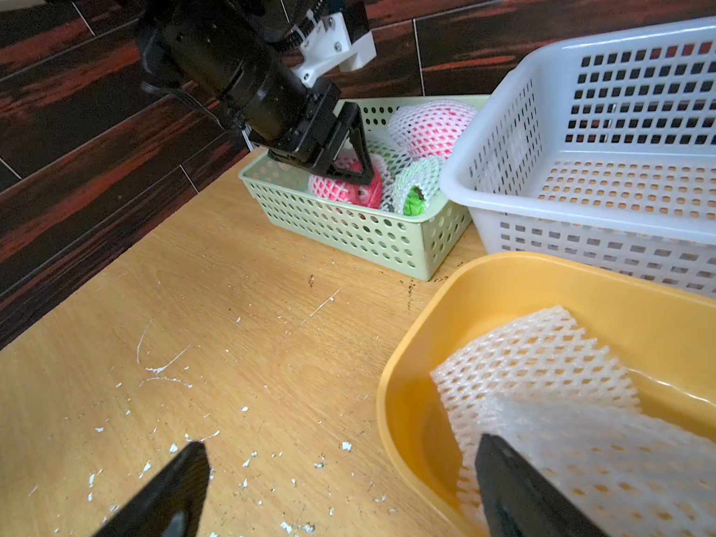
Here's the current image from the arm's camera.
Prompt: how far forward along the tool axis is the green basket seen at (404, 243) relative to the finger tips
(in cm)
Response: 21.2 centimeters ahead.

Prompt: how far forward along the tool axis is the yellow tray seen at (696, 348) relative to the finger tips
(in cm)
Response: 8.0 centimeters ahead.

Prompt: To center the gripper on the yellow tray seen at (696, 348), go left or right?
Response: Going by the photo, right.

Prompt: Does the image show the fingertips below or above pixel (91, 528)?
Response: The fingertips appear above pixel (91, 528) in the image.

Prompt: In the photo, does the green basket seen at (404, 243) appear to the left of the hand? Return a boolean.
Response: False

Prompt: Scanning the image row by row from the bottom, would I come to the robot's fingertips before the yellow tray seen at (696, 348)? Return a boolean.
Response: True.

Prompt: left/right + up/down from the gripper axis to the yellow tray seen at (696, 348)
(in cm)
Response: The gripper should go 20.2 centimeters right and 2.5 centimeters down.

